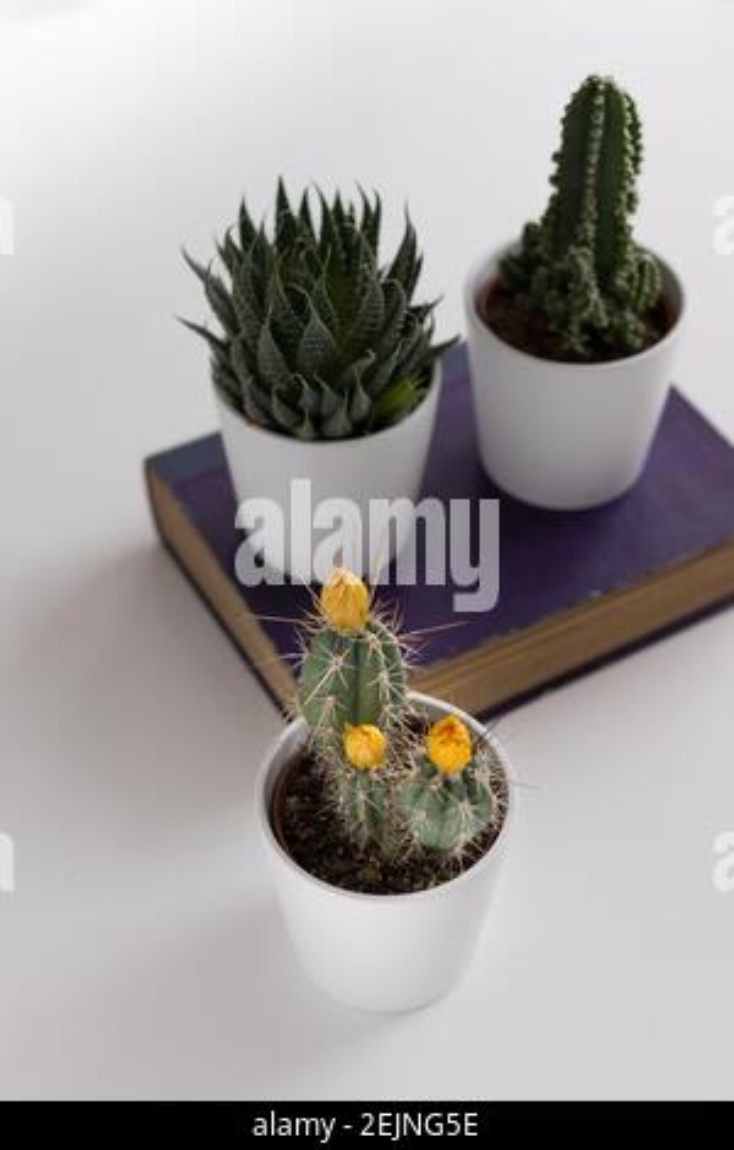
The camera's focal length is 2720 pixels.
<question>Find the distance between the green succulent plant located at (590, 233) and the camera.</question>
<answer>790mm</answer>
<question>How much is the distance from the white ceramic pot located at (380, 923) to the green succulent plant located at (590, 233)?</question>
<answer>216mm</answer>
<question>For a 100mm opening, is the white ceramic pot located at (380, 923) narrow enough?</question>
<answer>yes</answer>
<question>Measure longest side of the green succulent plant located at (590, 233).</question>
<answer>82mm</answer>
<question>Figure out the length of the round cactus with yellow flower located at (385, 735).</question>
<answer>72mm</answer>
